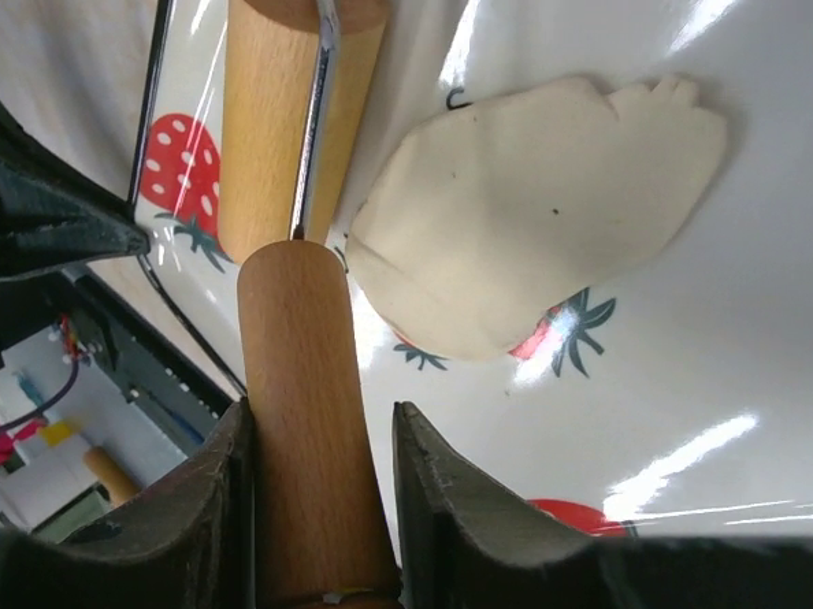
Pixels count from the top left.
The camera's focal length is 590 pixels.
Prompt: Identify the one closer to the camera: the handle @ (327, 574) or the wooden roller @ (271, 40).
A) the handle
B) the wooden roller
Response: A

